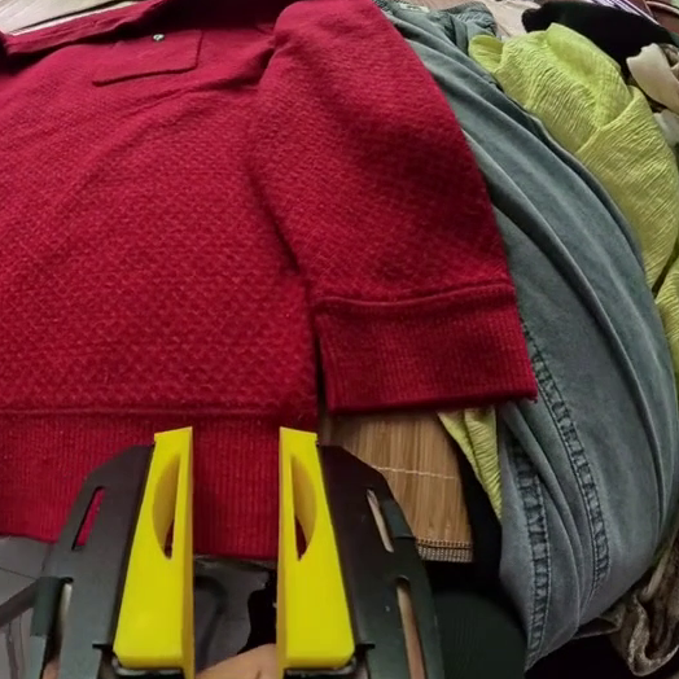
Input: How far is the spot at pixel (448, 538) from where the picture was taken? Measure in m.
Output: 0.181 metres
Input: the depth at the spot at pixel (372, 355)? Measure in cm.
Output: 20.2 centimetres
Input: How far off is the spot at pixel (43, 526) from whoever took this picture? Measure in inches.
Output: 5.1 inches
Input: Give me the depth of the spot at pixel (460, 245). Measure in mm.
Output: 217 millimetres
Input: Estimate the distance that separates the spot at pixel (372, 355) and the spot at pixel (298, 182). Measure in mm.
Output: 121 millimetres
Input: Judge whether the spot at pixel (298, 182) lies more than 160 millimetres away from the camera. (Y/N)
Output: Y
